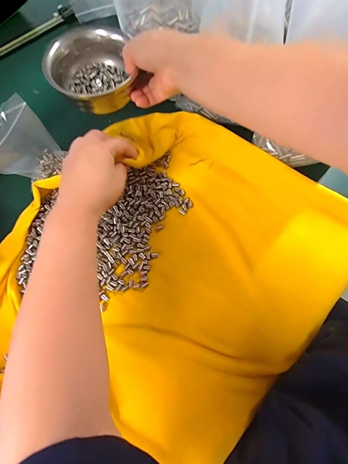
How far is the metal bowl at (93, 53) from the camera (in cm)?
33.2
